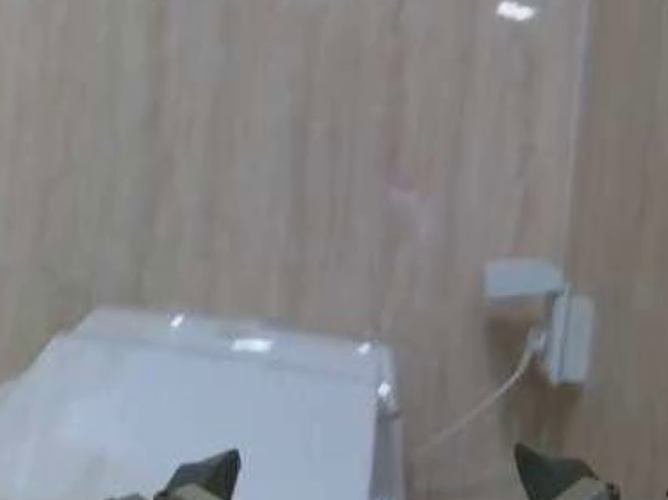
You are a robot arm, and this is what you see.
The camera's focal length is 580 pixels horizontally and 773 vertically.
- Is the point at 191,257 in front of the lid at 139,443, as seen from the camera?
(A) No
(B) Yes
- (A)
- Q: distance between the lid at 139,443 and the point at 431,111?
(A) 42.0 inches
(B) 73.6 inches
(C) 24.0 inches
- (C)
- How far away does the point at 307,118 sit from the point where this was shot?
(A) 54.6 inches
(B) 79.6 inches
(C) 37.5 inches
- (C)
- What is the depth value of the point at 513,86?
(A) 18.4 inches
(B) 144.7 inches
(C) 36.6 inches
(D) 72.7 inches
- (C)
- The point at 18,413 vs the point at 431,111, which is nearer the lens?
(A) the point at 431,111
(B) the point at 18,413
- (B)
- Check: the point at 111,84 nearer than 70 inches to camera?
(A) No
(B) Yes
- (B)
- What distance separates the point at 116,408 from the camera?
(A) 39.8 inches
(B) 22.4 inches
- (B)
